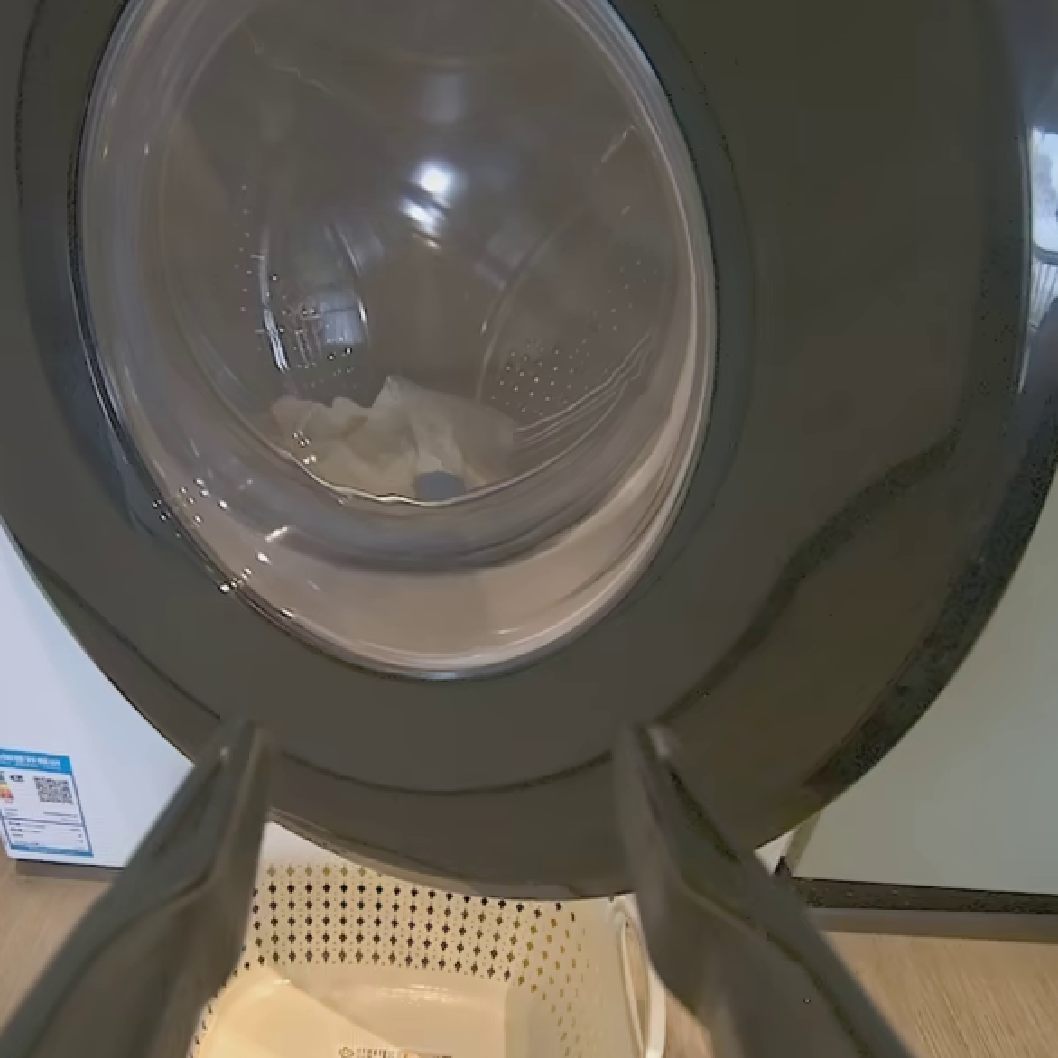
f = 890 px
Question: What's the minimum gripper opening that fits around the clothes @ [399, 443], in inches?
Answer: Side to side, the width of the clothes @ [399, 443] is about 2.7 inches.

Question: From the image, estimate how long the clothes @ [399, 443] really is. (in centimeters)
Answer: At its longest, the clothes @ [399, 443] measures roughly 13.1 centimeters.

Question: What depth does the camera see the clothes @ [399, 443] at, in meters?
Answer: From the viewpoint of this photo, the clothes @ [399, 443] is 0.495 meters away.

